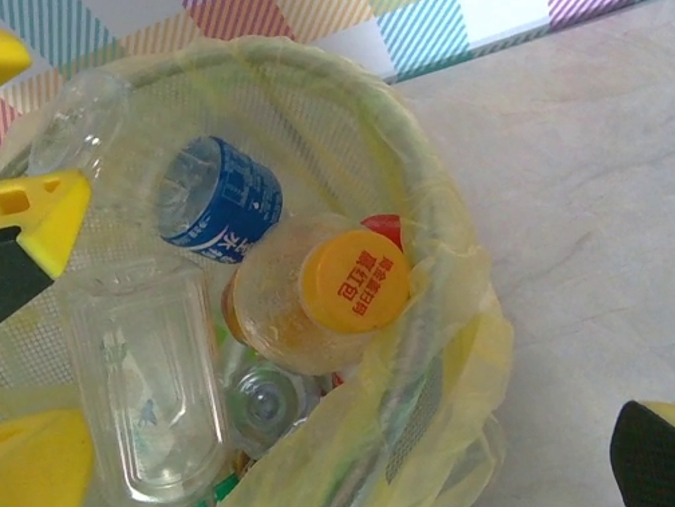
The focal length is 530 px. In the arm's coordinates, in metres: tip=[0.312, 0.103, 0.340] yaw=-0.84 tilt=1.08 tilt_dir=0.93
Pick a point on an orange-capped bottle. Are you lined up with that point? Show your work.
Orange-capped bottle: pixel (350, 280)
Going straight down, the gripper lands at: (433, 486)
Gap right in the picture ~ -0.018 m
Gap up in the picture ~ 0.058 m
Picture right, in the arm's axes = (cos(yaw), sin(yaw)) = (cos(-0.84), sin(-0.84)) = (0.667, -0.745)
Picture up, in the arm's axes = (-sin(yaw), cos(yaw)) = (0.745, 0.667)
Move = gap right * picture right + gap up * picture up = -0.018 * (0.667, -0.745) + 0.058 * (0.745, 0.667) = (0.031, 0.052) m
Goal = tip + move = (0.312, 0.103) + (0.031, 0.052) = (0.343, 0.155) m
Length of the move = sqrt(0.031**2 + 0.052**2) = 0.061 m
Lined up (within 0.02 m)? 0.061 >= 0.02, so no
